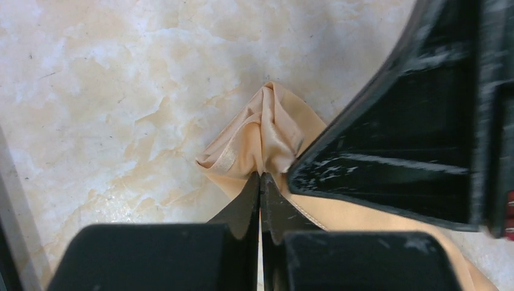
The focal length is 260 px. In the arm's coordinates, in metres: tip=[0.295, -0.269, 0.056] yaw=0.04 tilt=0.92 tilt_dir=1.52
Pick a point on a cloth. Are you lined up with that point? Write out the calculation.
Cloth: pixel (277, 125)
Spot straight below the gripper: (254, 175)
Gap right in the image: about 0.009 m
Gap up in the image: about 0.031 m
Image right, in the arm's axes = (cos(yaw), sin(yaw)) = (cos(0.04), sin(0.04)) = (0.999, 0.040)
Image up, in the arm's axes = (-sin(yaw), cos(yaw)) = (-0.040, 0.999)
Move = gap right * image right + gap up * image up = 0.009 * (0.999, 0.040) + 0.031 * (-0.040, 0.999) = (0.008, 0.031) m
Target = tip + move = (0.295, -0.269) + (0.008, 0.031) = (0.303, -0.238) m
Distance to move = sqrt(0.008^2 + 0.031^2) = 0.032 m
Lined up (within 0.02 m)? 0.032 >= 0.02, so no
